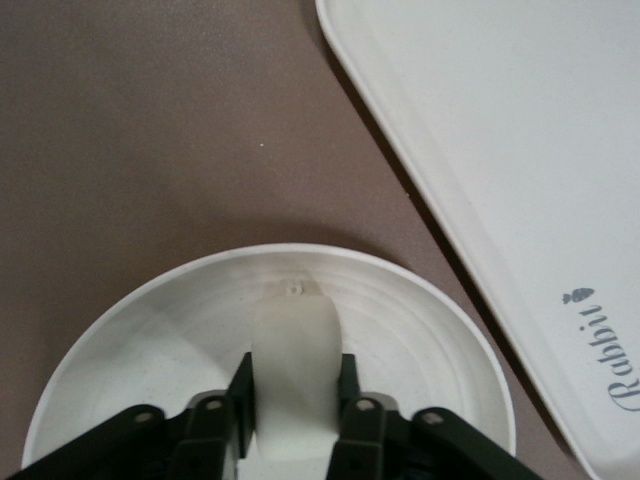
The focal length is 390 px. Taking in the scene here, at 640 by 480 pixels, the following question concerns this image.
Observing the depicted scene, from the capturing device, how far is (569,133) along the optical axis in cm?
17.1

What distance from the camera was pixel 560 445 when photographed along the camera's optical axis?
7.98 inches

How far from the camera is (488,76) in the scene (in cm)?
16.2

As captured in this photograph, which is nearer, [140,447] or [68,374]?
[140,447]

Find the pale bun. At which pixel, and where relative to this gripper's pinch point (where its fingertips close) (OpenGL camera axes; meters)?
(295, 334), offset (0.001, 0.030, 0.028)

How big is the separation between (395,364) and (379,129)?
103mm

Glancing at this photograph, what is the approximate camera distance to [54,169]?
0.488ft

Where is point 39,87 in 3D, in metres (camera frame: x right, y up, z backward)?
(-0.106, 0.059, -0.143)

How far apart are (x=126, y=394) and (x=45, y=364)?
0.038m

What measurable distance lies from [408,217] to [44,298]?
155mm

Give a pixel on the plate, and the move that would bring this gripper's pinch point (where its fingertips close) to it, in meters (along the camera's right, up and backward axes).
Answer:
[151, 340], offset (-0.057, 0.024, 0.012)

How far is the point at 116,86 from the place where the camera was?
0.482ft

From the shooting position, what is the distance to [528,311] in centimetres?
18.4

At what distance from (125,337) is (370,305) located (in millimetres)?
98

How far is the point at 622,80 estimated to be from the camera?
0.560ft

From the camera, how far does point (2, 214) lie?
0.149m

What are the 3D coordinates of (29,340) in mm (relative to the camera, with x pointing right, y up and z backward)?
(-121, -40, -158)

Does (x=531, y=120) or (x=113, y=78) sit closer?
(x=113, y=78)
